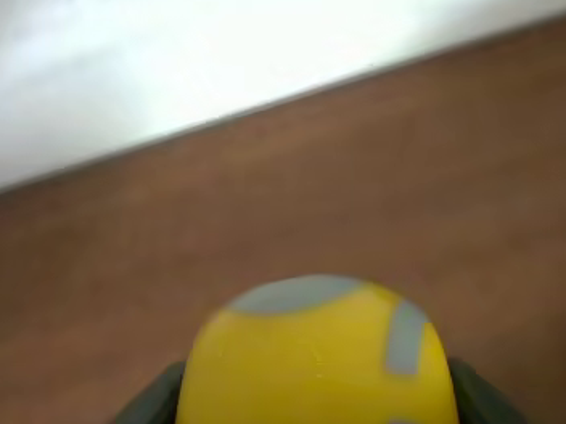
what's the real distance the surface at (513, 322) to the surface at (344, 101)
I need it in cm.
Answer:
About 14.2 cm
What is the distance between the camera and the surface at (385, 2)? I need it in cm.
Answer:
About 23.5 cm
The surface at (344, 101) is how far from the camera? I need it in cm.
Answer:
About 28.3 cm
From the camera, how far is the surface at (44, 355)? I need it in cm.
Answer:
About 27.6 cm
Could you check if the surface at (510, 100) is closer to the camera than 70 cm?
Answer:
Yes
